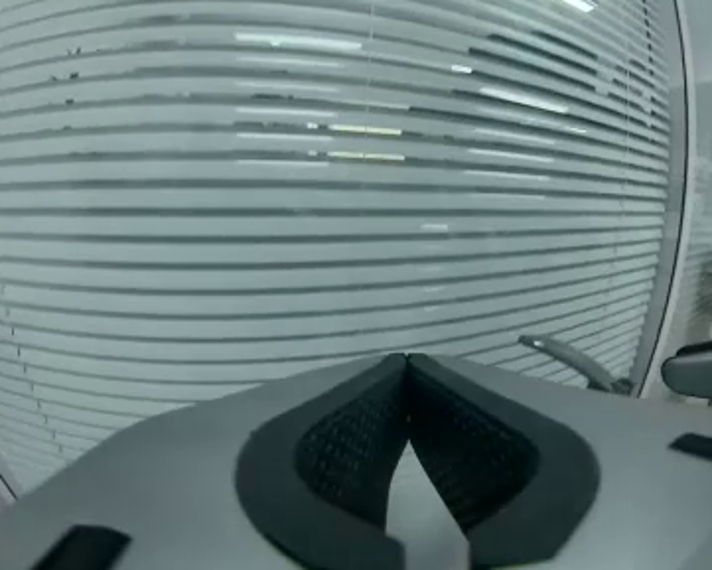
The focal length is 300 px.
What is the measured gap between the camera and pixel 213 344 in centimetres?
26.7

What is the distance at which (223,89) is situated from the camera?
0.199 metres

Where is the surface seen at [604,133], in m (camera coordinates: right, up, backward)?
(0.320, 0.183, -0.266)

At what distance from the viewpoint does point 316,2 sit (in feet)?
0.602

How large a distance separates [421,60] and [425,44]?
0.019 metres

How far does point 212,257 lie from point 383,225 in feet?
0.481

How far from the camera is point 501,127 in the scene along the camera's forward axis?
0.246 metres

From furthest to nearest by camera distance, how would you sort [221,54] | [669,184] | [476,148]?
[669,184] → [476,148] → [221,54]

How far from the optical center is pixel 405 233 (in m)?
0.262

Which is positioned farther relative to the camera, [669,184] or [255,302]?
[669,184]

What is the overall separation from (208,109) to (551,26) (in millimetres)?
376

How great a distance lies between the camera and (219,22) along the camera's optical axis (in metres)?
0.179

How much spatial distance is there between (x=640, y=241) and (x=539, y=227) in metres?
0.252

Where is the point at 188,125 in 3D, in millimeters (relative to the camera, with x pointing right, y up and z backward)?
(-139, 118, -206)

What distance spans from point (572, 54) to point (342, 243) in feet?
1.178

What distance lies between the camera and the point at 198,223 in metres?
0.231

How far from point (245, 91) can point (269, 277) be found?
0.153 meters

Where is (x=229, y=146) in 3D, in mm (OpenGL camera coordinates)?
(-104, 104, -216)

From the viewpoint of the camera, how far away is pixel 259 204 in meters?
0.234

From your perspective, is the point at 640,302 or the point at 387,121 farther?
the point at 640,302

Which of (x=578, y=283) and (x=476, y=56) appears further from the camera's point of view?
(x=578, y=283)

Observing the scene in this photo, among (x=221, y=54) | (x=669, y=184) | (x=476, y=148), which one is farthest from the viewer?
(x=669, y=184)

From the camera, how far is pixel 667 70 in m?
0.240
